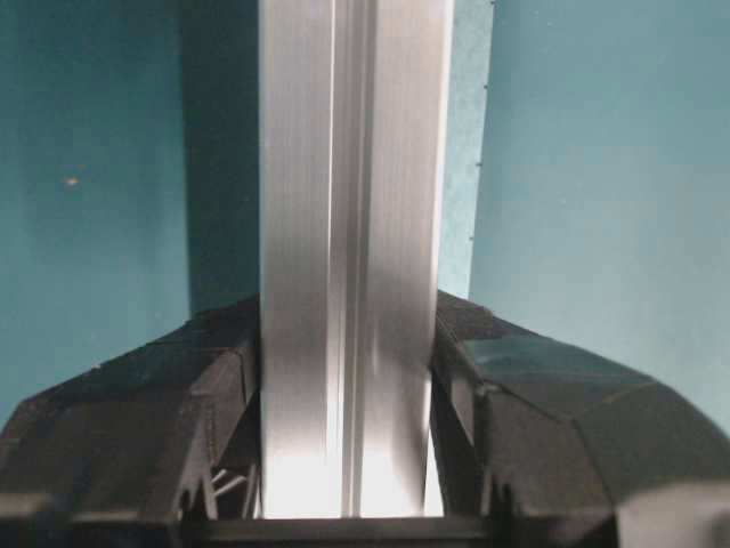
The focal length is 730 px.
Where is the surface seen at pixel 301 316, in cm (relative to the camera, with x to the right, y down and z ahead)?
(-0.8, 0.8, 11.9)

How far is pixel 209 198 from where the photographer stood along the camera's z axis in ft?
0.621

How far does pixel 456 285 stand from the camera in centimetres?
19.5

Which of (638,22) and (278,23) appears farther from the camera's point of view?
(638,22)

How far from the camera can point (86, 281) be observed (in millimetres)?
196

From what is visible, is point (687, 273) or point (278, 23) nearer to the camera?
point (278, 23)

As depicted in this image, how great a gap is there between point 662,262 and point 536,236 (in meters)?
0.035

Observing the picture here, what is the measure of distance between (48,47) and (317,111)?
0.101 m

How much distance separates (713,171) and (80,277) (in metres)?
0.169

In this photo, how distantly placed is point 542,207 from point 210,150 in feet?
0.287

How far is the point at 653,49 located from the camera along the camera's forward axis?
0.178m

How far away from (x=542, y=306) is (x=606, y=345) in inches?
0.86

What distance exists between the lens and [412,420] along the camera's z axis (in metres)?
0.124

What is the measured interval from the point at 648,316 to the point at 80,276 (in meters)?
0.155

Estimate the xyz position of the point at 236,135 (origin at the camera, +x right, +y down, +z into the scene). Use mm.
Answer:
(-29, -34, 184)

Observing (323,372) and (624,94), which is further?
(624,94)

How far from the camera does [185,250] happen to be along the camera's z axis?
0.194 metres

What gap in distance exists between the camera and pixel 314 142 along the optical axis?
0.368 ft

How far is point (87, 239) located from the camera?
192 mm

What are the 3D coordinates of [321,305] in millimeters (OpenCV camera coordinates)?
(-5, 6, 119)

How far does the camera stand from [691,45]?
0.178 m
